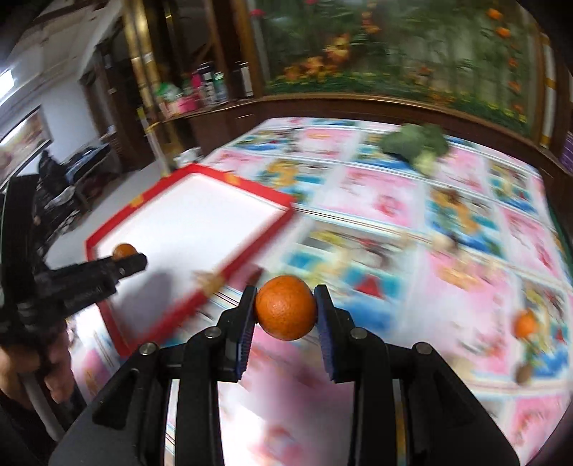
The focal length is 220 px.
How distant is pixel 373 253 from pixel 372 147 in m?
0.271

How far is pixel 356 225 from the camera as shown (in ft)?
0.800

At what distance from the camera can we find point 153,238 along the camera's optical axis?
272 millimetres

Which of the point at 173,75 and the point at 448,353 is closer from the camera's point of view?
the point at 448,353

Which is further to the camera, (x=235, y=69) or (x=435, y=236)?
(x=235, y=69)

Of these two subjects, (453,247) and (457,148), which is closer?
(453,247)

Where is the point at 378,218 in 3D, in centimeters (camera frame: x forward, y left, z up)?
(24.5, -11.2, 2.1)

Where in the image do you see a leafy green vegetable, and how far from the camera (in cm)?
(415, 143), 28.7 cm

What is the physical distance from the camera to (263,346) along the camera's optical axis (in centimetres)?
16.2

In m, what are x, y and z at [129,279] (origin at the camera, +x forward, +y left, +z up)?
(0.223, 0.193, -0.054)

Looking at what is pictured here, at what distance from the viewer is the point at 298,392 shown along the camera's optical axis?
131 mm

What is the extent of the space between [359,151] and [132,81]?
154.06 inches

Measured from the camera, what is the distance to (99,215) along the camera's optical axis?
2.112 meters

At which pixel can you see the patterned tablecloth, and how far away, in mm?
(394, 201), 264 mm

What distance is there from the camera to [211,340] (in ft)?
0.227

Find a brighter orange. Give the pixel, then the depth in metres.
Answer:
(285,313), 0.093 metres

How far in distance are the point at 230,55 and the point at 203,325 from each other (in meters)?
1.626

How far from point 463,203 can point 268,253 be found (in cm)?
28.7

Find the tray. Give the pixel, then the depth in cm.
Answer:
(251, 190), 30.0 cm

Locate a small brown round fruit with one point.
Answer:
[524,375]

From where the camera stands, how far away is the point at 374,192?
0.283m

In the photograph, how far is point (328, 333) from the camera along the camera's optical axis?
0.253 ft
